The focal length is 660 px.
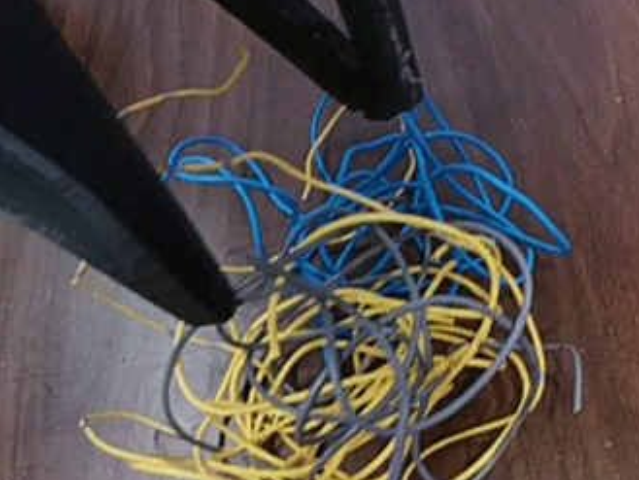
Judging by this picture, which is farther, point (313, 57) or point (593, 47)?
point (593, 47)

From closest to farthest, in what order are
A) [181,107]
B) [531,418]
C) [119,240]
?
[119,240] → [531,418] → [181,107]

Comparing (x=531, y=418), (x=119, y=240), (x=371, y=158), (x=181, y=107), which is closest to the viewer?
(x=119, y=240)

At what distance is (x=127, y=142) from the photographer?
0.266 feet

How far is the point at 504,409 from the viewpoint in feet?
0.58

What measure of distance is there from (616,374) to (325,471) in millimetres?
88

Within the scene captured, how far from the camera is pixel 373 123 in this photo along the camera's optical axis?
235 millimetres

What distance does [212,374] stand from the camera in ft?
0.67

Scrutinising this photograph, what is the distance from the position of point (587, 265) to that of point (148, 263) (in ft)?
0.49

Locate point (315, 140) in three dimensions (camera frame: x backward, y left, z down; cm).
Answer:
(-23.6, 0.1, -3.6)

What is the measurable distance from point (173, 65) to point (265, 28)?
0.15 m

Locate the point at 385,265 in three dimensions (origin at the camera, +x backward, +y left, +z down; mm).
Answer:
(-196, -20, 8)

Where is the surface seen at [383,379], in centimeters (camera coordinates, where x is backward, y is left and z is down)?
(-18.1, -1.8, 3.9)

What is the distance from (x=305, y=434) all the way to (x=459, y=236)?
7.1 centimetres

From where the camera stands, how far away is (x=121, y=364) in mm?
214

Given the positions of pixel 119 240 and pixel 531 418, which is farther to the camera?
pixel 531 418

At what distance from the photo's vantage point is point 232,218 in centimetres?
23.0

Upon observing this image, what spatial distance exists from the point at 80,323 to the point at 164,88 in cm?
10.7

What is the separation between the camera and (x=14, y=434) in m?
0.21

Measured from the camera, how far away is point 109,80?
0.28 m

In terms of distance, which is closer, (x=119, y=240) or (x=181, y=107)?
(x=119, y=240)

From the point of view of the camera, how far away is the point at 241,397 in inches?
7.71

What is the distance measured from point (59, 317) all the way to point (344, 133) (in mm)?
125
